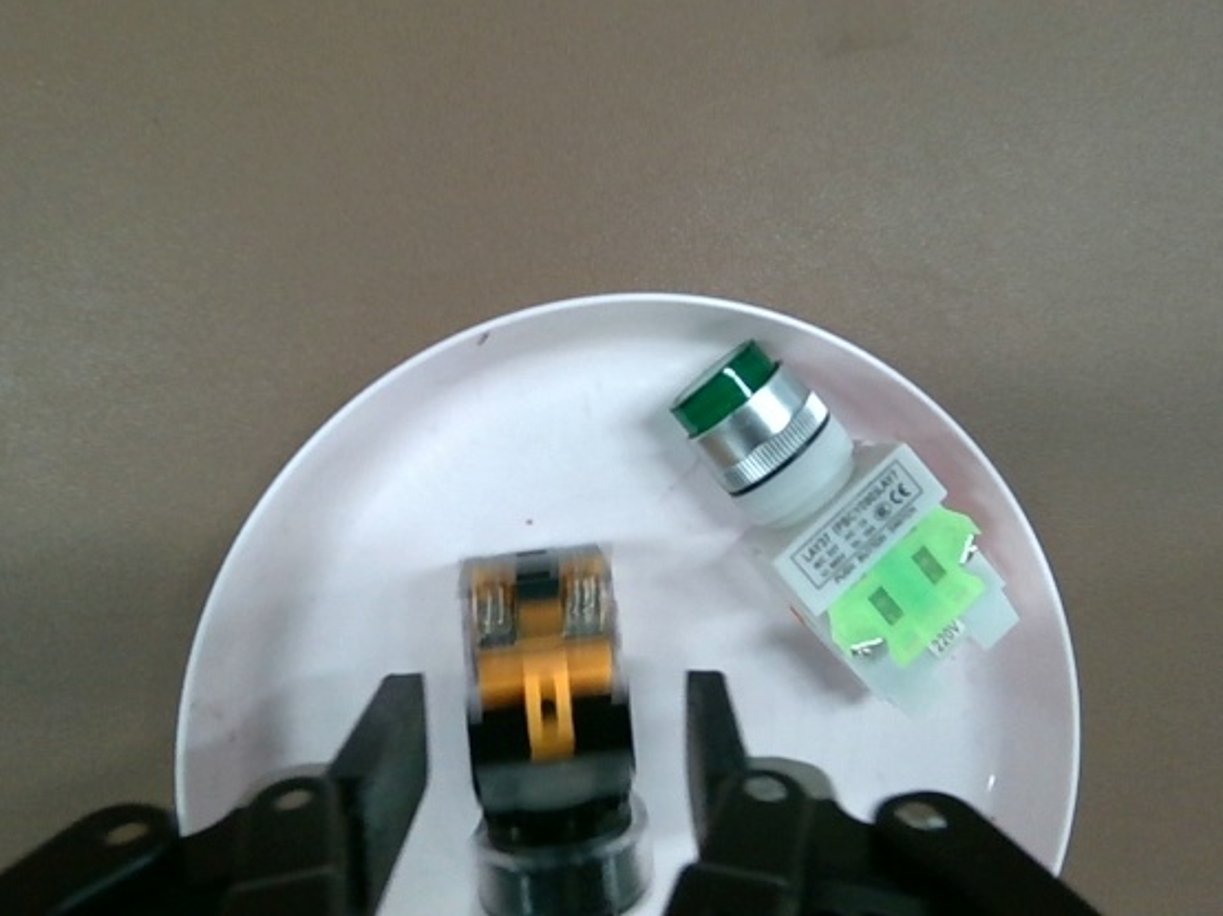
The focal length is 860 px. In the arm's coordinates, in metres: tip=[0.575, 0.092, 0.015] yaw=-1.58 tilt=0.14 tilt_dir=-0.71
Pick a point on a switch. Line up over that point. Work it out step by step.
Switch: at (539, 669)
Where the gripper would land: (556, 718)
Offset right in the image ~ -0.003 m
Offset up in the image ~ 0.014 m
Image right, in the arm's axes = (cos(yaw), sin(yaw)) = (cos(-1.58), sin(-1.58)) = (-0.009, -1.000)
Image up, in the arm's axes = (-sin(yaw), cos(yaw)) = (1.000, -0.009)
Move = offset right * image right + offset up * image up = -0.003 * (-0.009, -1.000) + 0.014 * (1.000, -0.009) = (0.014, 0.003) m
Goal = tip + move = (0.575, 0.092) + (0.014, 0.003) = (0.589, 0.095) m
Length of the move = sqrt(0.014**2 + 0.003**2) = 0.014 m
Lined up before the move (within 0.02 m)? 0.014 < 0.02, so yes
